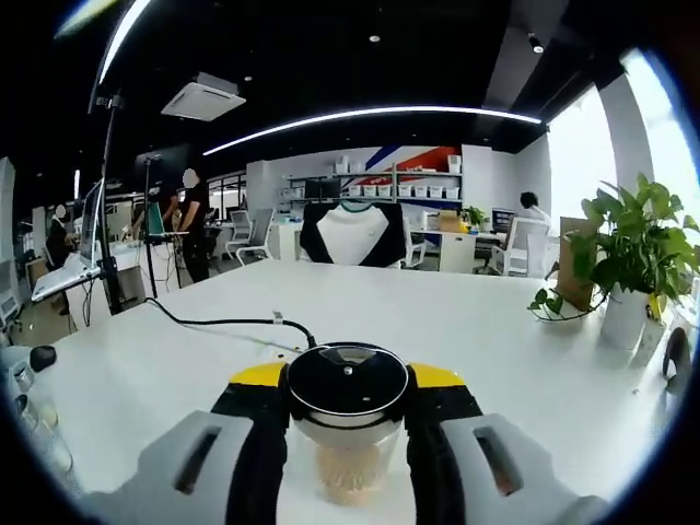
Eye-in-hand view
1. The point at x=489, y=410 further away than the point at x=535, y=170? Write 1 for yes and 0 for no.
0
2. What distance is the point at x=536, y=275 from the camera at, in m?
0.96 m
3. Find the distance between the point at x=445, y=352 and the camera. Give it in m.
0.32 m
4. How far apart, point to point, are the point at x=535, y=170 and the point at x=383, y=170, in m?
3.26 m
5. please estimate depth for the point at x=383, y=170
Give it in m.
4.82 m
6. what depth is the point at x=287, y=119 at
Give it in m.
3.63 m
7. From this vantage point, how far off is the point at x=471, y=226, in m?
2.42 m
